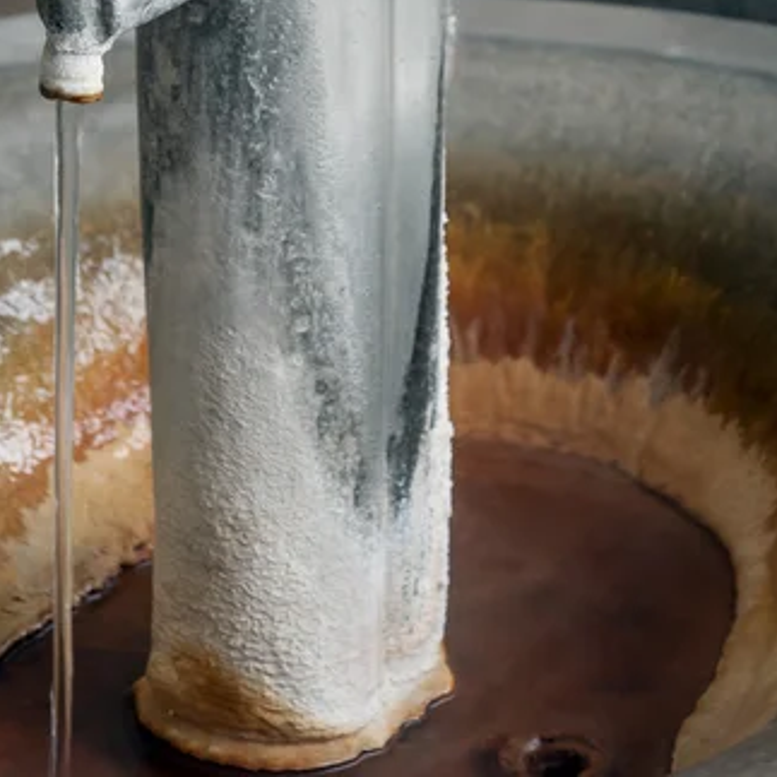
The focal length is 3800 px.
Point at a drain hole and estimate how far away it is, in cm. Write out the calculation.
Position in the image: (549, 758)
Endpoints: (499, 754), (597, 758)
Size in pixels = √((597 - 499)² + (758 - 754)²) = 98 px
Real size ≈ 4.2 cm
Distance from the camera = focal length · real size / size in pixels = 3800 · 4.2 / 98 = 162.9 cm
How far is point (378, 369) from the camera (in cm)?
157.3
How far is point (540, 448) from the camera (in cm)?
182.6
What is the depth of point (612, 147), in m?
1.80
